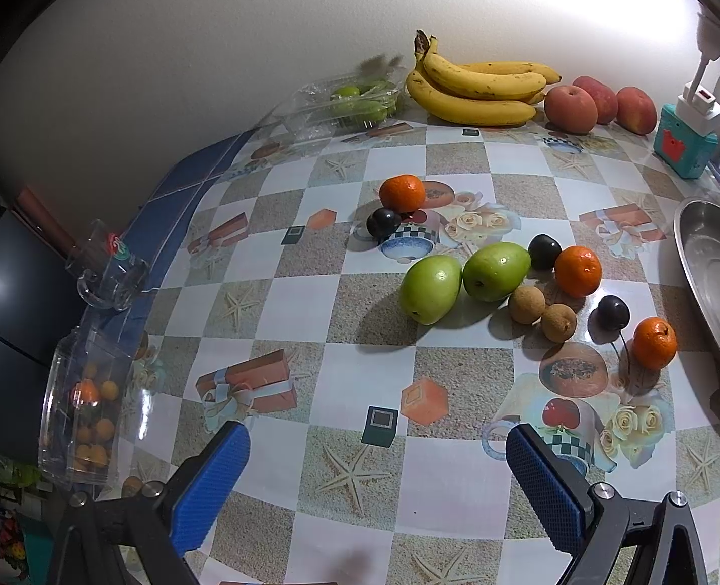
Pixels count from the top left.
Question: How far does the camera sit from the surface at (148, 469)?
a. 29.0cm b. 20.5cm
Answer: b

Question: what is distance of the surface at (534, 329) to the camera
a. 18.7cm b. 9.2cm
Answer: a

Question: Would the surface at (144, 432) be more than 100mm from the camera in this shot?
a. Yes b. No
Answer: a

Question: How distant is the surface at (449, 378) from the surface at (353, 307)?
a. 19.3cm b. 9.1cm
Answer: b

